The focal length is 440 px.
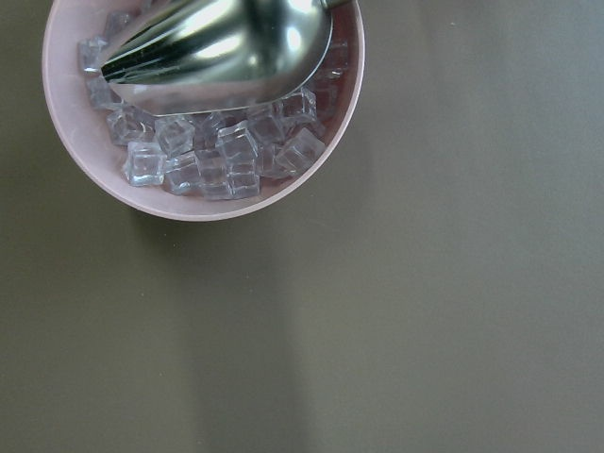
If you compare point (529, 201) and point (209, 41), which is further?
point (529, 201)

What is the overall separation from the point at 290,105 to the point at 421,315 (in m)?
0.195

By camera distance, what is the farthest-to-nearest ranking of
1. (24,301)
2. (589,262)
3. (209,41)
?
1. (24,301)
2. (589,262)
3. (209,41)

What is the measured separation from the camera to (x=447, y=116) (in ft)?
1.156

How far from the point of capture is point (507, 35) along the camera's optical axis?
1.147 feet

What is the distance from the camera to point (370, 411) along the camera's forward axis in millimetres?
355

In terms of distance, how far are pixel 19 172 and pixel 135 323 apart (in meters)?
0.166

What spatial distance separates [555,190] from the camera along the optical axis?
346mm

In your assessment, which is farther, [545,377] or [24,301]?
[24,301]

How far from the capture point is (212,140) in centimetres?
31.4

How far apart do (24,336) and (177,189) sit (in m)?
0.201

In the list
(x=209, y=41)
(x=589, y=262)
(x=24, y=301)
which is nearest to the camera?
(x=209, y=41)

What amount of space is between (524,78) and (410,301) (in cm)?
20.1

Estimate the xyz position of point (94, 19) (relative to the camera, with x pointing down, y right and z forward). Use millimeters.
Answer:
(-144, -145, 303)

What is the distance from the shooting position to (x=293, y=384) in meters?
0.360

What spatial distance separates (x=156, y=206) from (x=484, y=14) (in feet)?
0.973

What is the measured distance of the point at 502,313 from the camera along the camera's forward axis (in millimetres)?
348

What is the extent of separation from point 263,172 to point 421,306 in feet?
0.545

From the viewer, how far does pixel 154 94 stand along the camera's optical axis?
0.292 meters

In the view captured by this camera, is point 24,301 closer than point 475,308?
No

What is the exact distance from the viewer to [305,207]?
0.360 m

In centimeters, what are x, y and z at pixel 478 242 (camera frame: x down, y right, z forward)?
(1.4, 14.0, 35.0)

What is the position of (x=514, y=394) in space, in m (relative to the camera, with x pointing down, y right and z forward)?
(0.135, 0.169, 0.347)
